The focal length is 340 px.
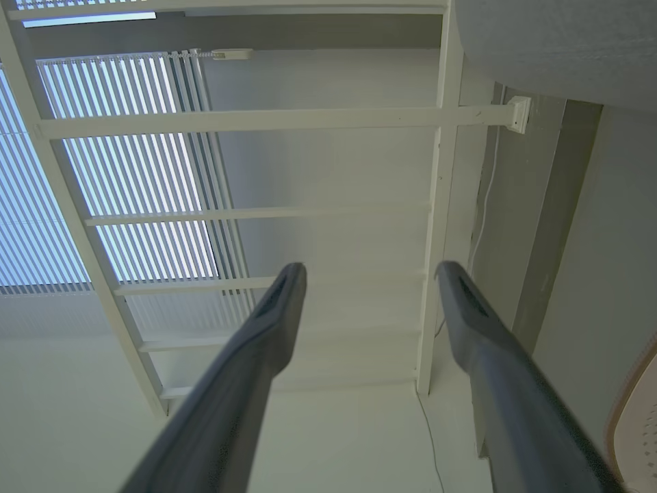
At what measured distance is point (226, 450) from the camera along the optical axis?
5.9cm

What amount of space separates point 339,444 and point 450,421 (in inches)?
14.12

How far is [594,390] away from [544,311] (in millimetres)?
175

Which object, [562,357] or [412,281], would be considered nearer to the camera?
[562,357]

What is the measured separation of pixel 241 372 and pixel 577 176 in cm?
68.2

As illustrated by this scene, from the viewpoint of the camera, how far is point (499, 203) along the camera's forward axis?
2.270ft

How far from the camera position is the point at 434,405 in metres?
1.055

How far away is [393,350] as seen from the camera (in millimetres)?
1099

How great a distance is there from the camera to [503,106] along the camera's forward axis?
621mm

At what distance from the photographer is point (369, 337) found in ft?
3.618

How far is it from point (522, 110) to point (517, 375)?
0.666 metres

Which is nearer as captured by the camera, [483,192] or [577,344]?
[577,344]

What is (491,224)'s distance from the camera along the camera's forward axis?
73.7cm

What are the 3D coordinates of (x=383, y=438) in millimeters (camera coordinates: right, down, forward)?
(172, 598, 1027)

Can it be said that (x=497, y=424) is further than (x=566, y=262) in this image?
No

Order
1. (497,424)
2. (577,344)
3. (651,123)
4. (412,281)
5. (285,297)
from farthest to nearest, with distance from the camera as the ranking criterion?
(412,281), (577,344), (651,123), (285,297), (497,424)

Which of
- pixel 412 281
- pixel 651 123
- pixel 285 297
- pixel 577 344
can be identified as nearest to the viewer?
pixel 285 297

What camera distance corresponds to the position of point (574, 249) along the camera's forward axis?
0.576m

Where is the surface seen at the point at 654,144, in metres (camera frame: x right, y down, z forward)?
(0.443, -0.140, 0.403)

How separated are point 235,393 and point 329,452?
1.117 meters

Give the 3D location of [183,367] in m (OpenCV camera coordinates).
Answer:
(-0.437, 0.367, 1.055)

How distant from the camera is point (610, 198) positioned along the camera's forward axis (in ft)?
1.599

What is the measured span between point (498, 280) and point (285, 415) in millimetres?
741
